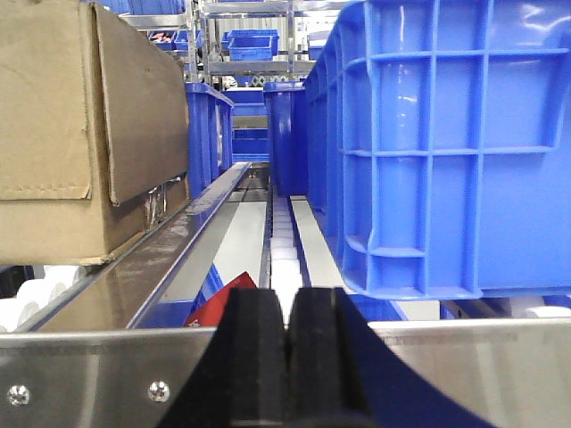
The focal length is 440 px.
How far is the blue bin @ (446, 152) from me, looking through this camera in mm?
239 mm
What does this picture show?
It shows cardboard and blue plastic containers on either side of a metal conveyor-like track, with more blue bins behind.
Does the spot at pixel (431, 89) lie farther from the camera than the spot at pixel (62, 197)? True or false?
False
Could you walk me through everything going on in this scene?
A low view looks down a metal conveyor-like track, with a brown cardboard container on the left and a big blue plastic bin on the right. More blue bins are stacked or shelved in the background. The dark shape of what seems to be the gripper shows at the bottom, and a small red object sits near the track.
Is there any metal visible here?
Yes, there is.
